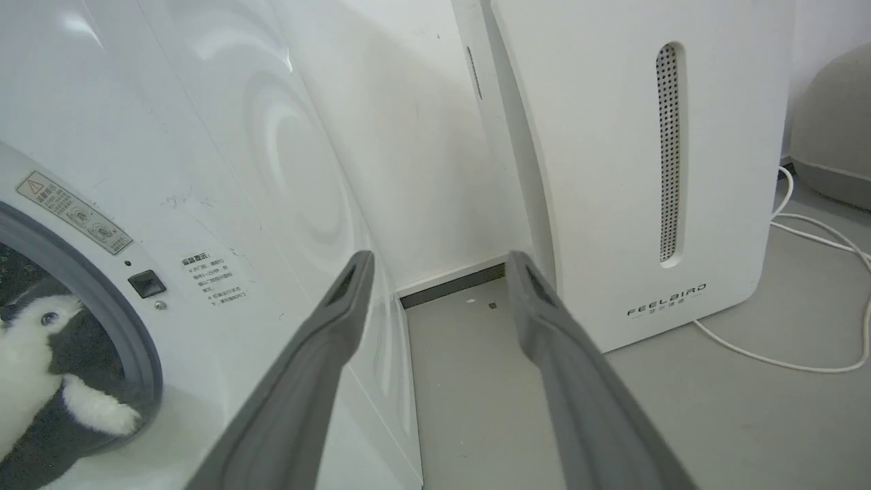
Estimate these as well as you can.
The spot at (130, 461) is 11.5 inches above the floor.
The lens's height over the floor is 22.6 inches.
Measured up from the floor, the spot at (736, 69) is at 17.9 inches.
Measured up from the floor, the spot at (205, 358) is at 15.7 inches.
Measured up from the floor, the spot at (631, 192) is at 13.4 inches.
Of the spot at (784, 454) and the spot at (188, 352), the spot at (784, 454) is lower.
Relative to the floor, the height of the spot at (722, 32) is 19.8 inches.
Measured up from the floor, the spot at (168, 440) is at 12.1 inches.
